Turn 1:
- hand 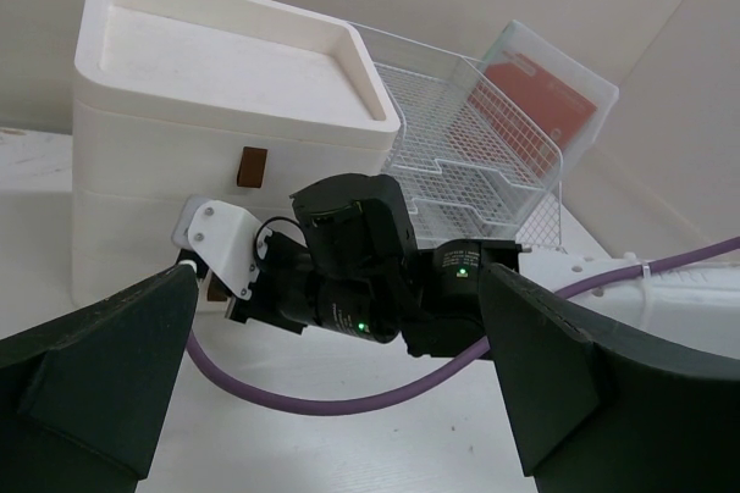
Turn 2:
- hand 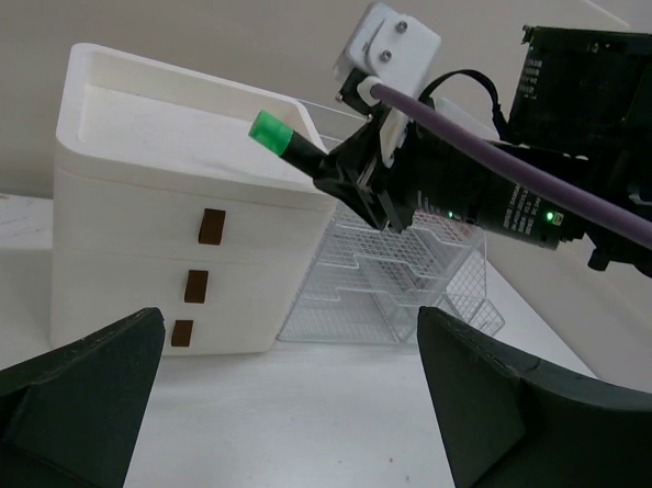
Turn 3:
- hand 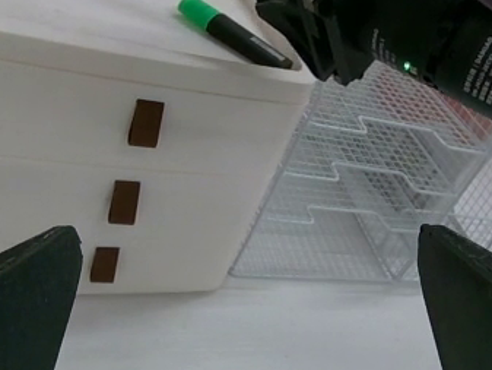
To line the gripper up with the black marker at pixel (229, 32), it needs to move 0.023 meters to the left.
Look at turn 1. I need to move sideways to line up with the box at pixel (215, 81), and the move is 0.112 meters to the left.
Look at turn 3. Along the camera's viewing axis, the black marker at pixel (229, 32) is 0.461 meters out.
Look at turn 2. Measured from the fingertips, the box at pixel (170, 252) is 0.300 meters away.
